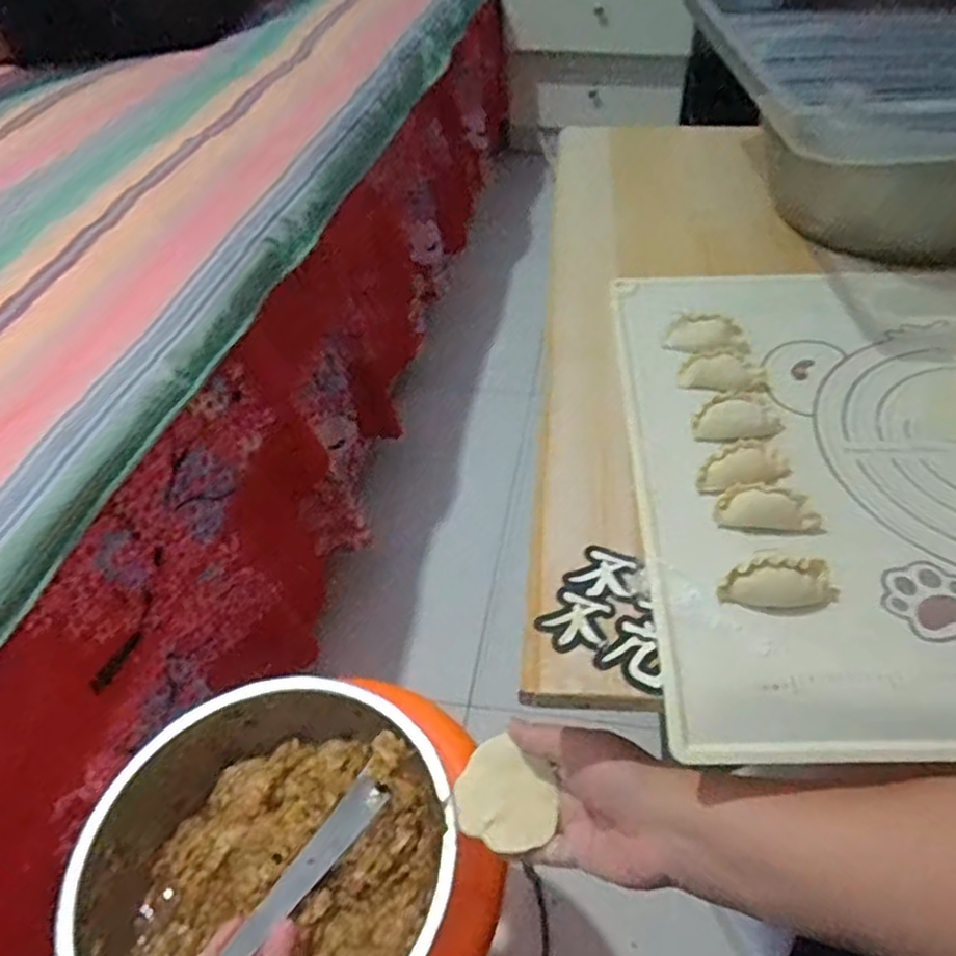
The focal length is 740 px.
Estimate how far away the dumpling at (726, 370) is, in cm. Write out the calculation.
Edges: (677, 375), (764, 374)
Actual size ≈ 6.0 cm
Apparent size = √((764 - 677)² + (375 - 374)²) = 87 px
Depth = focal length × actual size / apparent size = 740 × 6.0 / 87 = 51.0 cm
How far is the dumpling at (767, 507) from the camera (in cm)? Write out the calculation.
Edges: (713, 512), (821, 516)
Actual size ≈ 6.2 cm
Apparent size = √((821 - 713)² + (516 - 512)²) = 108 px
Depth = focal length × actual size / apparent size = 740 × 6.2 / 108 = 42.5 cm
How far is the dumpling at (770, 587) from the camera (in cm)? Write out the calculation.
Edges: (718, 584), (839, 591)
Actual size ≈ 6.3 cm
Apparent size = √((839 - 718)² + (591 - 584)²) = 121 px
Depth = focal length × actual size / apparent size = 740 × 6.3 / 121 = 38.5 cm
